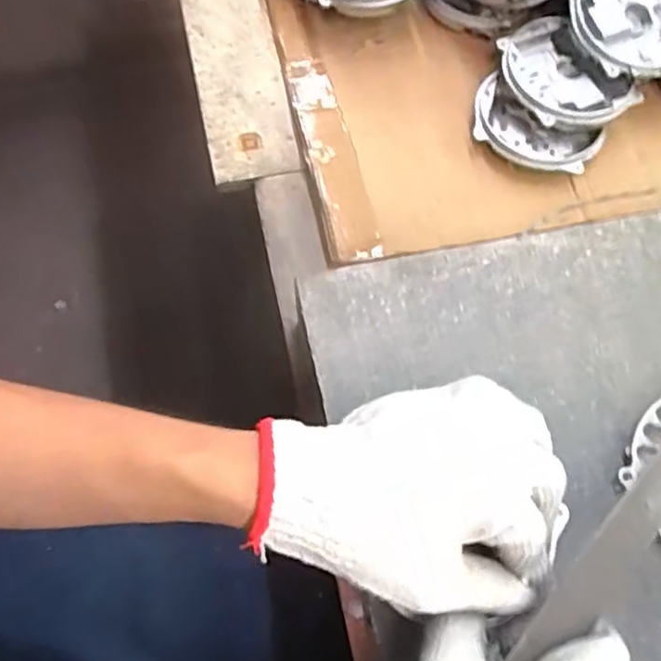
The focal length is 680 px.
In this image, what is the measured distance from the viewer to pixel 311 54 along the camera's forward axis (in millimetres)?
627

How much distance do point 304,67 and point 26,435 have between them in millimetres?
424

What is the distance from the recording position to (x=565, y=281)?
0.46 m

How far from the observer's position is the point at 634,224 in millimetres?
481

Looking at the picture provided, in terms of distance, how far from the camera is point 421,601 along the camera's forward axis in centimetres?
30.9

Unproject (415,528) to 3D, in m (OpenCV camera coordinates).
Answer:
(0.039, 0.089, 0.307)

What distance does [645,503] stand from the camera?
13.60 inches

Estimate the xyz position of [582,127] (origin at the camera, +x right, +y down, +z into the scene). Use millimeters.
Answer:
(210, -169, 564)

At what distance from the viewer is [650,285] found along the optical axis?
46.3cm

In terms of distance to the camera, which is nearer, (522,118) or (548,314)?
(548,314)

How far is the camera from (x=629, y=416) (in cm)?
42.0

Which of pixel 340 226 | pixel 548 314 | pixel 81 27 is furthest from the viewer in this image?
pixel 81 27

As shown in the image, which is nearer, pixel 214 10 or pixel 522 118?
pixel 522 118

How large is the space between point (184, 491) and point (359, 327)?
0.17 meters

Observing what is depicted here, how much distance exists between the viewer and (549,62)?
0.57 meters

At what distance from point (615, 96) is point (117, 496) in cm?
48.8

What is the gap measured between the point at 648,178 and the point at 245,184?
1.145 feet

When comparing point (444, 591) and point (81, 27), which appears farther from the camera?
point (81, 27)

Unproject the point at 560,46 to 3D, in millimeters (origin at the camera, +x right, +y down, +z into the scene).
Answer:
(207, -255, 610)

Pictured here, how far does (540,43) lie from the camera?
0.58 m

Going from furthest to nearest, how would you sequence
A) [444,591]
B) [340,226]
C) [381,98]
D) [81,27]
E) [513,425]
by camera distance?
1. [81,27]
2. [381,98]
3. [340,226]
4. [513,425]
5. [444,591]

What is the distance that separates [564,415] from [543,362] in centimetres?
3.7

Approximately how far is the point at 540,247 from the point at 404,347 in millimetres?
122
